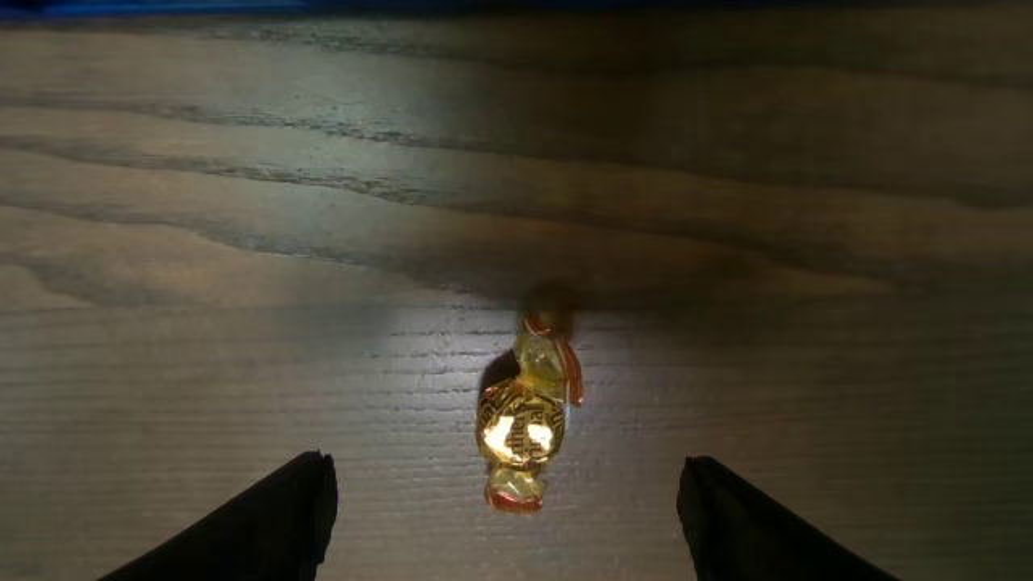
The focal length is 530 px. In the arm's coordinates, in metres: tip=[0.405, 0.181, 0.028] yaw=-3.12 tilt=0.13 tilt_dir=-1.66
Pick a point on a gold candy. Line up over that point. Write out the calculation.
Gold candy: pixel (522, 405)
Going straight down, the gripper lands at: (515, 376)
Gap right in the picture ≈ 0.002 m
Gap up in the picture ≈ -0.006 m
Picture right, in the arm's axes = (cos(yaw), sin(yaw)) = (cos(-3.12), sin(-3.12)) = (-1.000, -0.022)
Picture up, in the arm's axes = (-sin(yaw), cos(yaw)) = (0.022, -1.000)
Move = gap right × picture right + gap up × picture up = 0.002 × (-1.000, -0.022) + (-0.006) × (0.022, -1.000) = (-0.002, 0.006) m
New position = tip + move = (0.405, 0.181) + (-0.002, 0.006) = (0.403, 0.187) m
Length of the move = √((-0.002)² + 0.006²) = 0.006 m
Lined up before the move (within 0.02 m)? 0.006 < 0.02, so yes
